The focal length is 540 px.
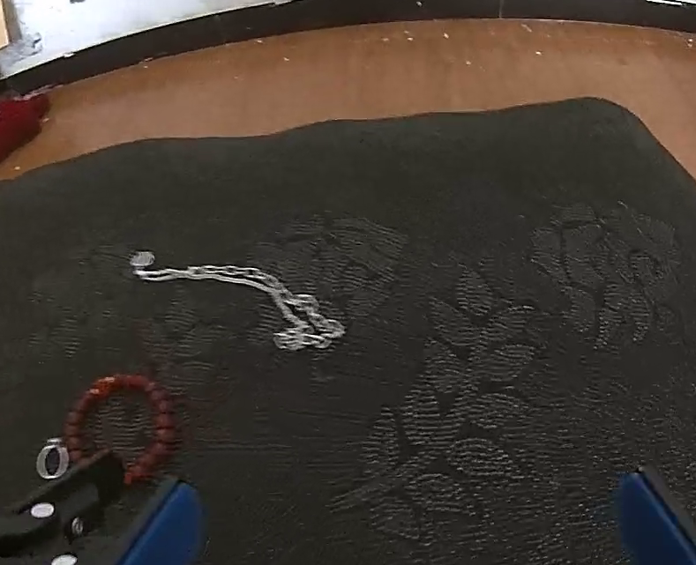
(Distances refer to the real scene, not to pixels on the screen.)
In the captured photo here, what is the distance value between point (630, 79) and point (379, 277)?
119.7 centimetres

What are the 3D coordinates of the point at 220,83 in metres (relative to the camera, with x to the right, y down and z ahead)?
(-0.341, -0.521, 1.323)

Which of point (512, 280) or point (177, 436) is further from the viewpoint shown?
point (512, 280)

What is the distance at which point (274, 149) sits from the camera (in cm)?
37.9

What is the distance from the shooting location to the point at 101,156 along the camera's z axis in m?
0.42

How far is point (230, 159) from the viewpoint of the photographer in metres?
0.38

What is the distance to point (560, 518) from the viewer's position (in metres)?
0.20

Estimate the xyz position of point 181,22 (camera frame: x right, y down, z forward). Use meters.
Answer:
(-0.499, -0.759, 1.399)

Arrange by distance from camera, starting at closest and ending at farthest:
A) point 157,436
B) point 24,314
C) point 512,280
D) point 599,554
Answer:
1. point 599,554
2. point 157,436
3. point 512,280
4. point 24,314

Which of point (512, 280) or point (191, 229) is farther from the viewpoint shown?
point (191, 229)

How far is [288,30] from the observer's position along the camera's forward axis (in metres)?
1.43

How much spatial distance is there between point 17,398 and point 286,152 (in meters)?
0.24

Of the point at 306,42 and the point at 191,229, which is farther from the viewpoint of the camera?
the point at 306,42

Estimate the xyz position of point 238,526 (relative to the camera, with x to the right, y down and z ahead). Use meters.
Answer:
(-0.051, 0.107, 0.221)

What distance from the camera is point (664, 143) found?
3.264 ft

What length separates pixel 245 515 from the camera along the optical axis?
0.734 feet

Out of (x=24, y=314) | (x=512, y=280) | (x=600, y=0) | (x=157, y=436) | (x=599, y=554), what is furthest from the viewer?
(x=600, y=0)

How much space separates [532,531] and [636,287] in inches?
5.81

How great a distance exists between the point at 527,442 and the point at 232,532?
139 mm

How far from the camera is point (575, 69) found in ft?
3.89

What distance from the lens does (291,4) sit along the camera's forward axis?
1.36 metres

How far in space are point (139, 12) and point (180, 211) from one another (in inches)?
53.45

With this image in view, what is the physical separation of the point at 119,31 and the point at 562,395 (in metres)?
1.64
